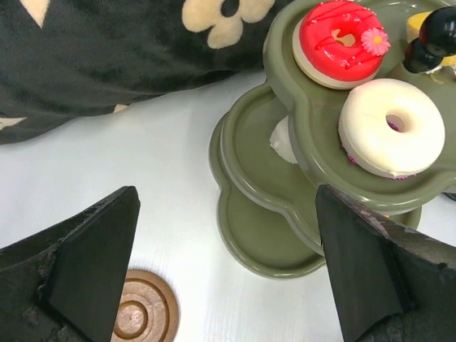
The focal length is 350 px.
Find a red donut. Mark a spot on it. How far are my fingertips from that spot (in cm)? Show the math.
Where the fingertips would meet: pixel (226, 193), depth ≈ 14.9 cm
Red donut: pixel (341, 45), depth ≈ 24.2 cm
Ahead = object depth - fingertip depth = 24.2 - 14.9 = 9.3 cm
Right of the fingertips ≈ 7.8 cm
Down from the fingertips ≈ -9.0 cm
Distance = √(ahead² + right² + down²) = √(9.3² + 7.8² + (-9.0)²) = 15.1 cm
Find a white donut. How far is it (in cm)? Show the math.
Pixel: (394, 153)
Opposite edges: (343, 105), (440, 153)
Span in pixels = √((440 - 343)² + (153 - 105)²) = 108 px
Actual span ≈ 6.7 cm
Distance from the camera = focal length · actual span / span in pixels = 350 · 6.7 / 108 = 21.7 cm
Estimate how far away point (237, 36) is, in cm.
40.7
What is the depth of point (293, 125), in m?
0.243
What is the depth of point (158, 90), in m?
0.444
